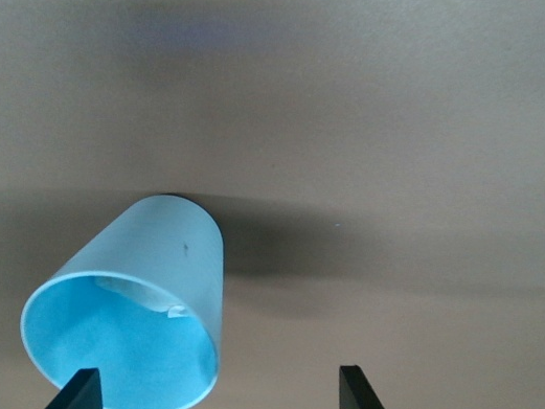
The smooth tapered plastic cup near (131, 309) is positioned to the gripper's left.
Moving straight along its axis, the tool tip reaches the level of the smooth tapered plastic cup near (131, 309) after 4.5 cm.
